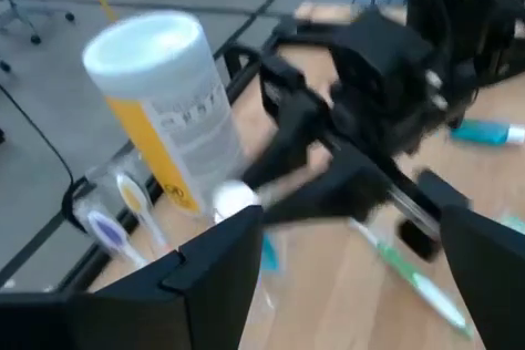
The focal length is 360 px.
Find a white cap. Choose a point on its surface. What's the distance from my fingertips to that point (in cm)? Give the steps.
Where the fingertips would meet: at (350, 216), depth ≈ 11.0 cm
White cap: at (148, 55), depth ≈ 29.4 cm
Forward = object depth - fingertip depth = 29.4 - 11.0 = 18.4 cm
Right of the fingertips ≈ -14.9 cm
Down from the fingertips ≈ -10.0 cm
Straight-line distance = √(forward² + right² + down²) = √(18.4² + (-14.9)² + (-10.0)²) = 25.7 cm
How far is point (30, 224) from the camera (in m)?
1.558
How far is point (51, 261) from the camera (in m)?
1.415
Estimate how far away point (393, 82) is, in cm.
19.1
